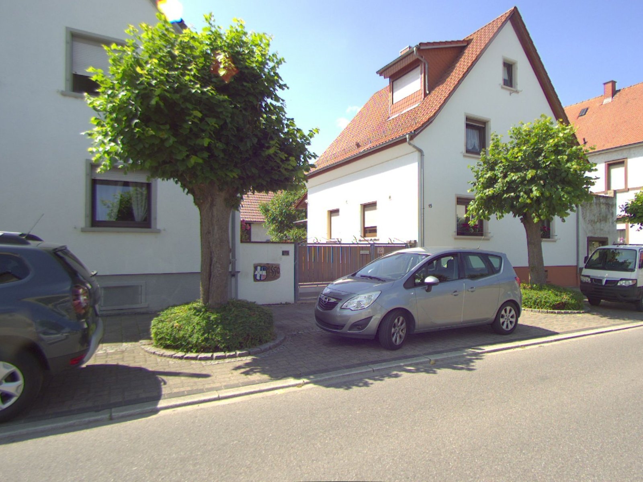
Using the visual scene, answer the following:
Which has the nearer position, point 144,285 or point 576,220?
point 144,285

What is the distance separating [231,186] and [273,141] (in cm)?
105

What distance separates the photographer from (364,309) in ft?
19.8

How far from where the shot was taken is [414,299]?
6412mm

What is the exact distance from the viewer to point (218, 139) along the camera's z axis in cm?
620

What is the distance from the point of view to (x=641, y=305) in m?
10.6

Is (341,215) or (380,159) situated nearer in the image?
(380,159)

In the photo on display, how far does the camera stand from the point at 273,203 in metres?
29.6

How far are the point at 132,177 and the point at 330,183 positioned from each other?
406 inches

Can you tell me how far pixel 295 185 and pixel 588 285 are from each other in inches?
359

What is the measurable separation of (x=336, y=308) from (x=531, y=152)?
7123 millimetres

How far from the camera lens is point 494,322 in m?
7.25

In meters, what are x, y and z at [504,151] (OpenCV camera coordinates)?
(4.80, -2.24, 10.10)

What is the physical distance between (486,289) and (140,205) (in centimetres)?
799

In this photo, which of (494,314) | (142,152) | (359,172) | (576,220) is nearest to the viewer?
(142,152)

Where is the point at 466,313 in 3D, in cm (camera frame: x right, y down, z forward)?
(263, 127, 702)

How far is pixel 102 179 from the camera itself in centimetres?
936

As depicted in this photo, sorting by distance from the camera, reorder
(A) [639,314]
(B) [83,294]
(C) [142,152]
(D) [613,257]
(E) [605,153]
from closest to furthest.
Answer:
(B) [83,294] < (C) [142,152] < (A) [639,314] < (D) [613,257] < (E) [605,153]

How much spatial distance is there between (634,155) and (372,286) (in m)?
23.3

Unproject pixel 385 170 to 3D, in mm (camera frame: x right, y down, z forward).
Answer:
(2352, -2480, 14441)

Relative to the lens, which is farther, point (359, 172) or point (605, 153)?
point (605, 153)

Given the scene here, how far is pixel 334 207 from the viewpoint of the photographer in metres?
18.4

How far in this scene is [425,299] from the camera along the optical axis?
6.48 metres
